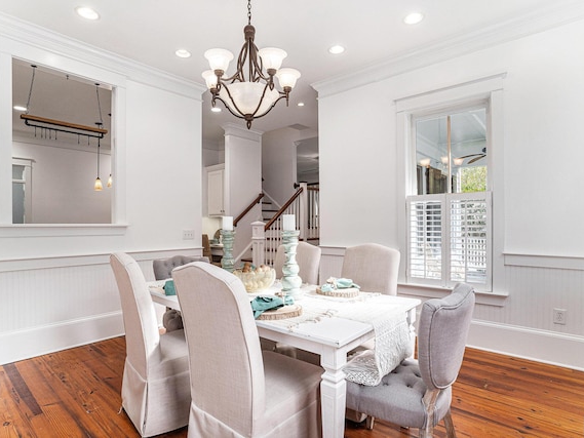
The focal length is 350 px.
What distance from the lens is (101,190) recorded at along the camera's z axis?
23.6 ft

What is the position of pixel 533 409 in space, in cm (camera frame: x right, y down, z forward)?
(151, 120, 223)

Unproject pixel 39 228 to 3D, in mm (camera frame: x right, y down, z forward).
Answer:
(-2324, 85, 3140)

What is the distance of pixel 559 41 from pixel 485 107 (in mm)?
694

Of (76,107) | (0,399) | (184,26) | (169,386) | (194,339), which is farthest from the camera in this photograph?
(76,107)

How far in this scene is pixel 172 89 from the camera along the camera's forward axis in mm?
4168

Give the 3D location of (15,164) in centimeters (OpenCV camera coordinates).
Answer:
(-504, -99, 622)

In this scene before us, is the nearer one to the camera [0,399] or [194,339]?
[194,339]

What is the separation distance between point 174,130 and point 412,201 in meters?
2.87

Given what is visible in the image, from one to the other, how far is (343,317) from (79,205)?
7094 mm

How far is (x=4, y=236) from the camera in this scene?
2.93 metres

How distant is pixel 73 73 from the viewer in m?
3.37

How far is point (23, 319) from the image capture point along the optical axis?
3036mm

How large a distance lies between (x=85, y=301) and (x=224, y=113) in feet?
11.3

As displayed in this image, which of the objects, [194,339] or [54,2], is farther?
[54,2]

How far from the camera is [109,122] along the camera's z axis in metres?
5.98

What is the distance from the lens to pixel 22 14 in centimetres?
286

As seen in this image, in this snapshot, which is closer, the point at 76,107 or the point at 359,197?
the point at 359,197

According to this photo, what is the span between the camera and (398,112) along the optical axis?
12.3ft

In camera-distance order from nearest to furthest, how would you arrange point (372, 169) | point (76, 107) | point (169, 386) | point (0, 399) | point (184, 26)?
1. point (169, 386)
2. point (0, 399)
3. point (184, 26)
4. point (372, 169)
5. point (76, 107)

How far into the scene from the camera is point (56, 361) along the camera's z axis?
2.95 m

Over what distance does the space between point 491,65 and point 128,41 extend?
3.40m

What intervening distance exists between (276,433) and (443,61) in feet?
11.7
